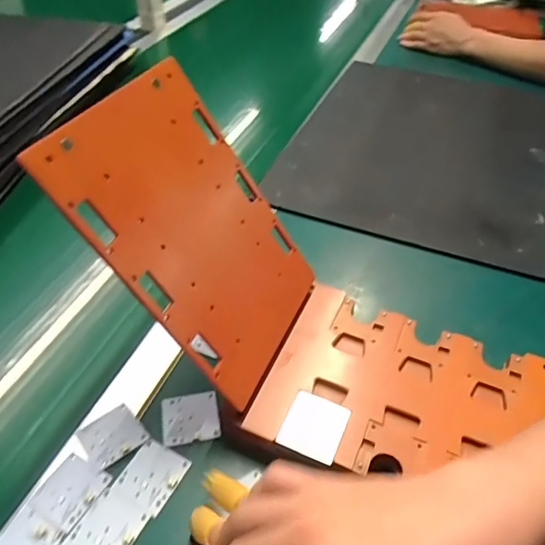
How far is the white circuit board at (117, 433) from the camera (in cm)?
40.5
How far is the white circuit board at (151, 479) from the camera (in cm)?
38.5
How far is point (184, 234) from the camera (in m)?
0.367
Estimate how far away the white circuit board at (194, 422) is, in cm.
41.9
